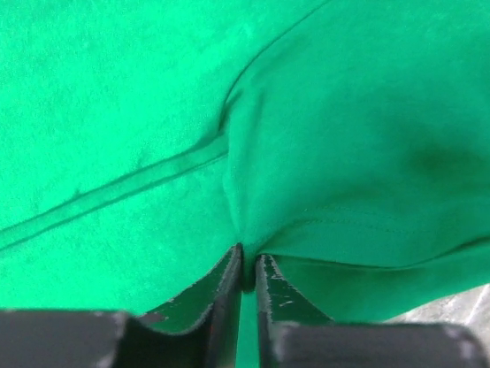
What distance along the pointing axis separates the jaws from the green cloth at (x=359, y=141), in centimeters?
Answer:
3.6 centimeters.
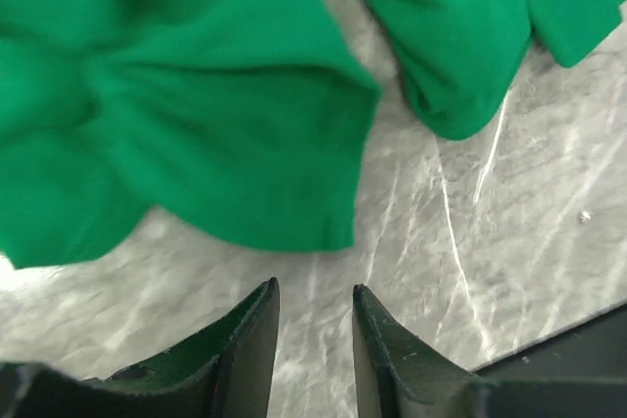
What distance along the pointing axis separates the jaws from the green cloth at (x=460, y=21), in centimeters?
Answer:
7.6 centimeters.
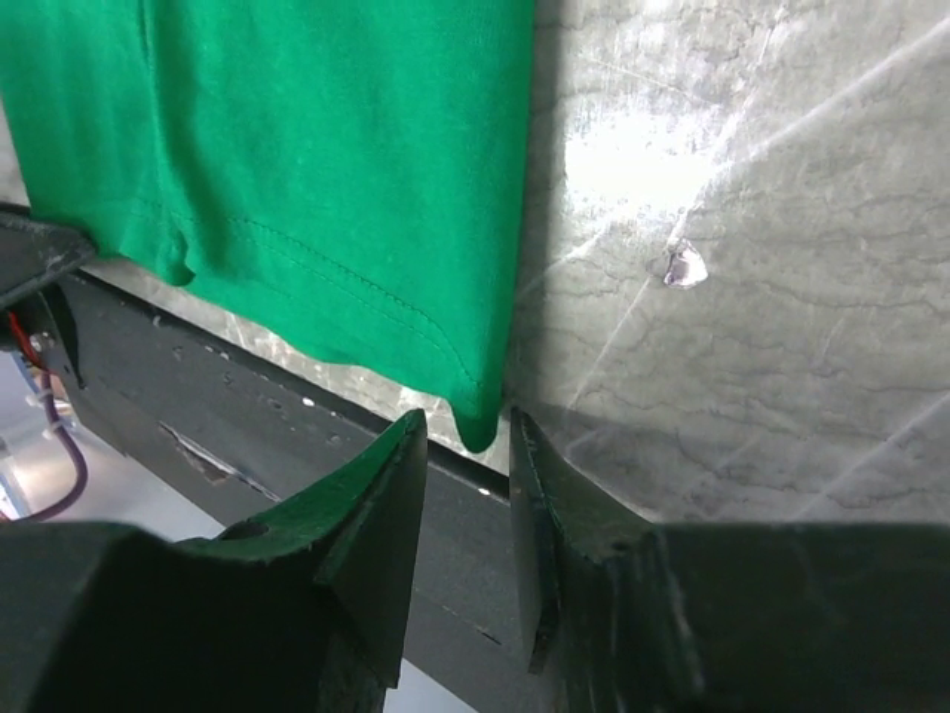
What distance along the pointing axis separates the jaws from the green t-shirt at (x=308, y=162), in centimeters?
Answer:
5.6 centimeters.
